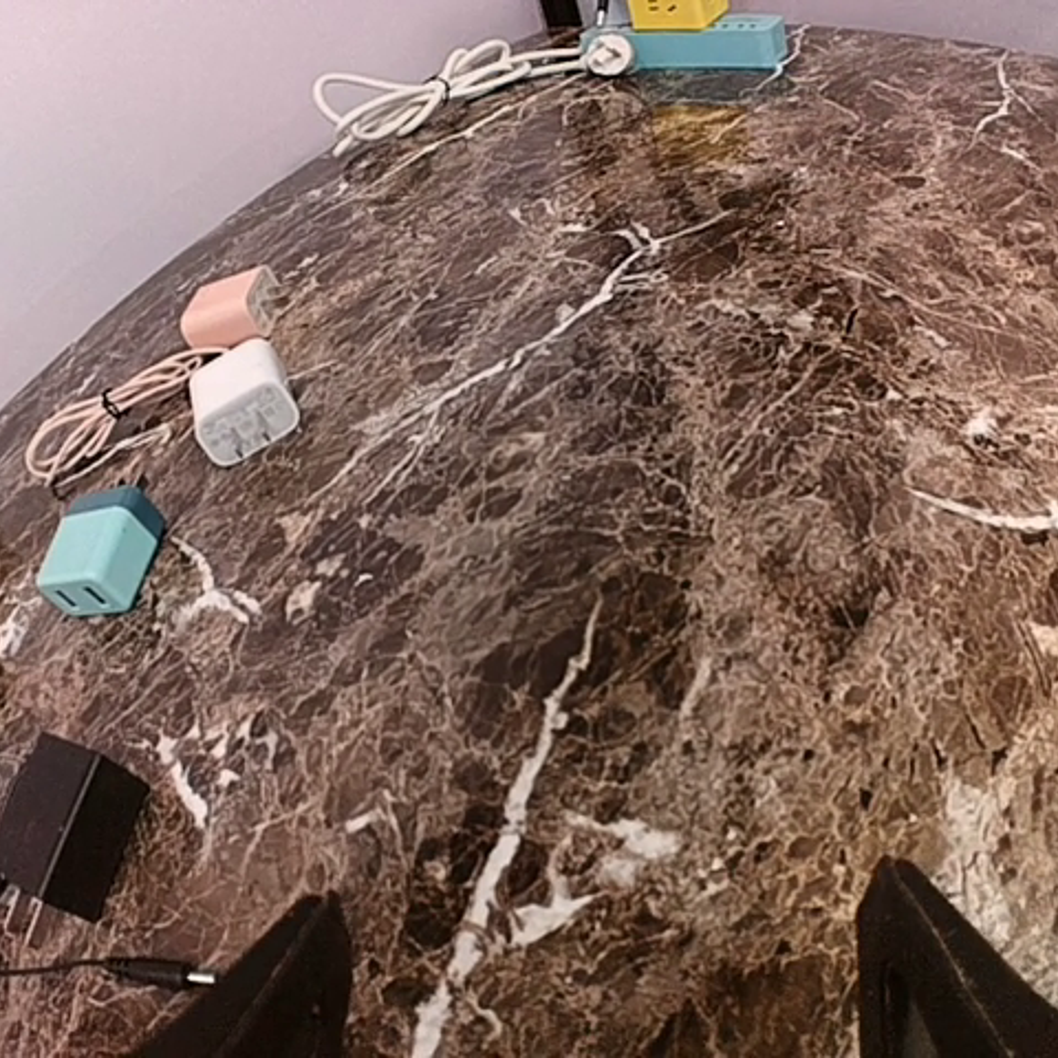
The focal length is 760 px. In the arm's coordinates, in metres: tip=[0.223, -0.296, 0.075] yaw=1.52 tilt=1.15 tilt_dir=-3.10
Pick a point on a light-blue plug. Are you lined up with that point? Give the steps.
Light-blue plug: at (109, 534)
Where the gripper would land if it went straight down: (643, 986)
Gap right in the image ≈ -0.183 m
Gap up in the image ≈ 0.143 m
Image right, in the arm's axes = (cos(yaw), sin(yaw)) = (cos(1.52), sin(1.52)) = (0.051, 0.999)
Image up, in the arm's axes = (-sin(yaw), cos(yaw)) = (-0.999, 0.051)
Move = gap right · image right + gap up · image up = -0.183 · (0.051, 0.999) + 0.143 · (-0.999, 0.051) = (-0.152, -0.176) m
New position = tip + move = (0.223, -0.296) + (-0.152, -0.176) = (0.071, -0.472) m
Distance to move = √((-0.152)² + (-0.176)²) = 0.233 m
Lined up (within 0.02 m)? 0.233 ≥ 0.02, so no
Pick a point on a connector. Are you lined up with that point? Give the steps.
Connector: at (241, 402)
Where the gripper would land if it went straight down: (643, 986)
Gap right in the image ≈ -0.140 m
Gap up in the image ≈ 0.203 m
Image right, in the arm's axes = (cos(yaw), sin(yaw)) = (cos(1.52), sin(1.52)) = (0.051, 0.999)
Image up, in the arm's axes = (-sin(yaw), cos(yaw)) = (-0.999, 0.051)
Move = gap right · image right + gap up · image up = -0.140 · (0.051, 0.999) + 0.203 · (-0.999, 0.051) = (-0.210, -0.130) m
New position = tip + move = (0.223, -0.296) + (-0.210, -0.130) = (0.013, -0.426) m
Distance to move = √((-0.210)² + (-0.130)²) = 0.247 m
Lined up (within 0.02 m)? 0.247 ≥ 0.02, so no
